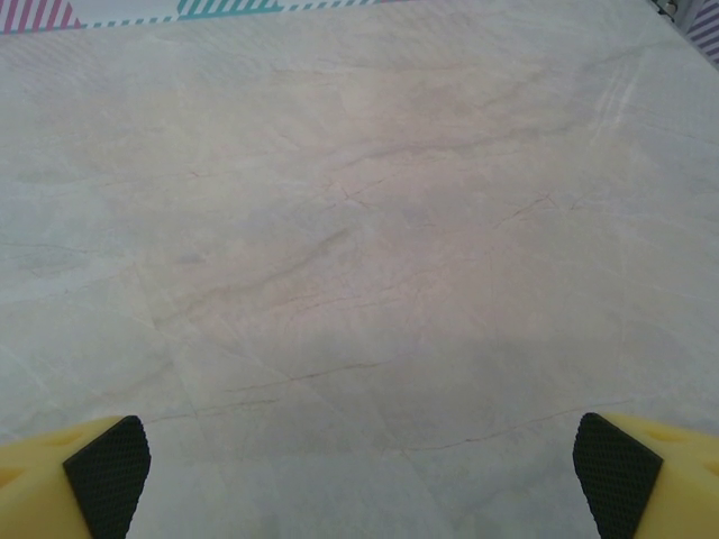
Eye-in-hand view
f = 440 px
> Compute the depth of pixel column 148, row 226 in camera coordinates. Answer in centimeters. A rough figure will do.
About 22 cm from the camera.
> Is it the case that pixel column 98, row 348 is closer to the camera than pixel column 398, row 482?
No.
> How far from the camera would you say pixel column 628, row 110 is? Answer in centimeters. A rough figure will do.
Pixel column 628, row 110 sits about 26 cm away.
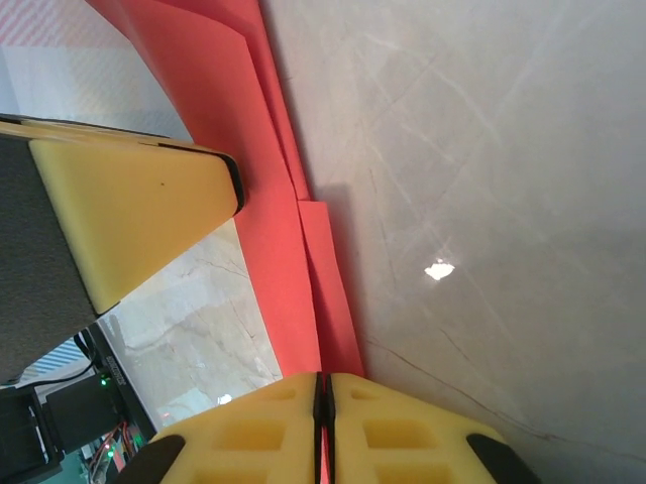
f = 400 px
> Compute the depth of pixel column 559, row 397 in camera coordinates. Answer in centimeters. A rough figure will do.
About 6 cm from the camera.
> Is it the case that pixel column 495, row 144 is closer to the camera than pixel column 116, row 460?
Yes.
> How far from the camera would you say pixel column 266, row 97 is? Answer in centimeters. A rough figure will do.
Pixel column 266, row 97 sits about 9 cm away.
